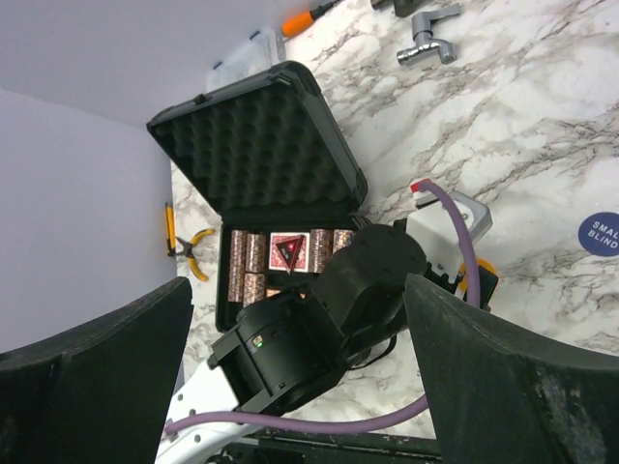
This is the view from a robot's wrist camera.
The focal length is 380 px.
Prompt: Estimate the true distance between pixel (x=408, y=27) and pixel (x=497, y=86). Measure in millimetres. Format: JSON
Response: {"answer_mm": 177}

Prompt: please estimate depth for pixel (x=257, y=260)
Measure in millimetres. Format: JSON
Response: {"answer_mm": 682}

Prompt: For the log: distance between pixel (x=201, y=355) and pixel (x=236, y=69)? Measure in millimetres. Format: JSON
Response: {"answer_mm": 614}

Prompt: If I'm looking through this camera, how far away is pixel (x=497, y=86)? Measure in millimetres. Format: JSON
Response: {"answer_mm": 482}

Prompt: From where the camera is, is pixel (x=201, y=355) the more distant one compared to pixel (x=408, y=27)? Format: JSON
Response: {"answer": true}

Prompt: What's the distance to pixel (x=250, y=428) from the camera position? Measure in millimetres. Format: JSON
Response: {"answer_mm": 278}

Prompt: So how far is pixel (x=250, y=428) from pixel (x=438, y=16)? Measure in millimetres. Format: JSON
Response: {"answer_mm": 558}

